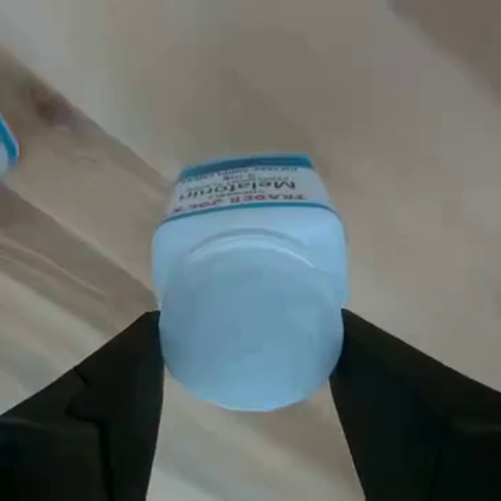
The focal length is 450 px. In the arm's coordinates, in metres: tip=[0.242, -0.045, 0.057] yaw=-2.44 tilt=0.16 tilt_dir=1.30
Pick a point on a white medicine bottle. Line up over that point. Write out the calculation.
White medicine bottle: at (251, 313)
Going straight down, the gripper lands at: (242, 333)
Gap right in the picture ~ 0.002 m
Gap up in the picture ~ 0.017 m
Picture right, in the arm's axes = (cos(yaw), sin(yaw)) = (cos(-2.44), sin(-2.44)) = (-0.764, -0.645)
Picture up, in the arm's axes = (-sin(yaw), cos(yaw)) = (0.645, -0.764)
Move = gap right * picture right + gap up * picture up = 0.002 * (-0.764, -0.645) + 0.017 * (0.645, -0.764) = (0.009, -0.014) m
Target = tip + move = (0.242, -0.045) + (0.009, -0.014) = (0.251, -0.059) m
Distance to move = sqrt(0.009**2 + (-0.014)**2) = 0.017 m
Lined up before moving (within 0.02 m)? 0.017 < 0.02, so yes
